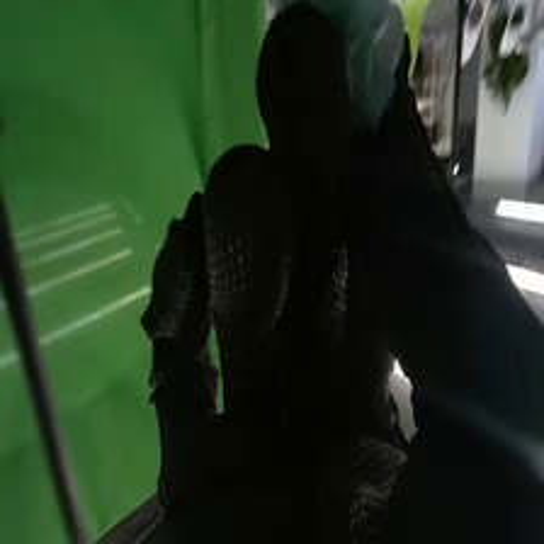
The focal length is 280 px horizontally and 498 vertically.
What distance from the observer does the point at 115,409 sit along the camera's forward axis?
1.11 meters

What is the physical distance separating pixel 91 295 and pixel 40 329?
161mm

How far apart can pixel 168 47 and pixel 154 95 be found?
0.418 ft

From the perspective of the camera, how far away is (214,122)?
3.936 feet

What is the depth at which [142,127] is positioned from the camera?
3.456 ft

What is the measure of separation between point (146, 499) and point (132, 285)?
566 millimetres

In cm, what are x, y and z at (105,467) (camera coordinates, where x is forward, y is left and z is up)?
(112.5, 69.9, -46.0)

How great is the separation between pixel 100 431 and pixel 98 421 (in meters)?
0.03

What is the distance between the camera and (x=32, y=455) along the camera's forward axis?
1.01m

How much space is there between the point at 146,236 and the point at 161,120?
270 millimetres

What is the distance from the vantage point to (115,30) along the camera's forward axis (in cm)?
96.9

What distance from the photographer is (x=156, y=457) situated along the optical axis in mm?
1226

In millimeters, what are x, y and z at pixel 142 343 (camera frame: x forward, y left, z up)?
(1137, 551, -173)

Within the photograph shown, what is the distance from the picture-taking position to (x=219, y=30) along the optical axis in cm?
116.5

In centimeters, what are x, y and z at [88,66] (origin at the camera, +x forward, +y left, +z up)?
(92.8, 63.5, 39.0)

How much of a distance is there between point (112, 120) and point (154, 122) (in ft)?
0.48

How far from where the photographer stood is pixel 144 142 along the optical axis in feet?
3.48

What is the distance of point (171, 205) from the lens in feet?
3.79
